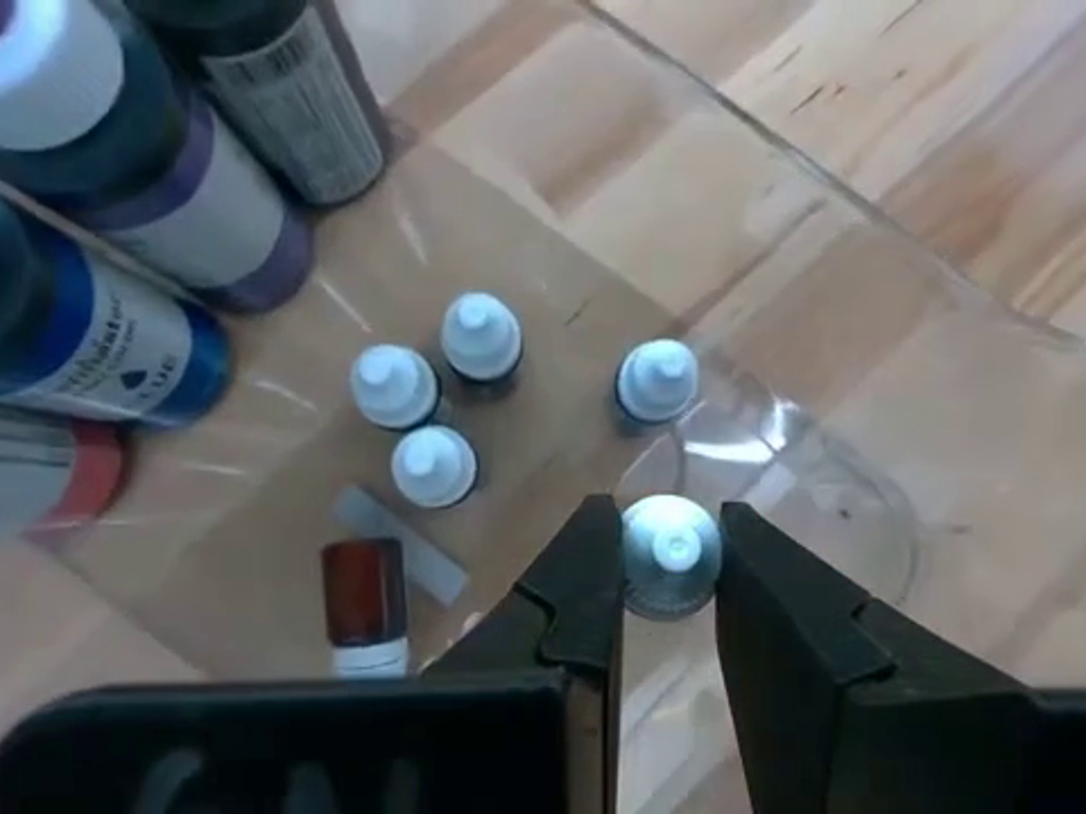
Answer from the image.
Q1. Which side of the small white-capped bottle @ <392, 374> needs a block so the white cap @ <23, 89> can't slide sideways into it, left or right, from the camera's view?
A1. Left

Q2. A robot must accept the correct claim about distance to the camera. Which does it accept: the white cap @ <23, 89> is nearer or the small white-capped bottle @ <392, 374> is nearer?
A2. The white cap is nearer

Q3. Is it true that the white cap @ <23, 89> is closer to the camera than the small white-capped bottle @ <392, 374>?
A3. Yes

Q4. To move the small white-capped bottle @ <392, 374> onto the spot of the white cap @ <23, 89> by the shortest path, which way does it go in the image, right or left?
A4. Left

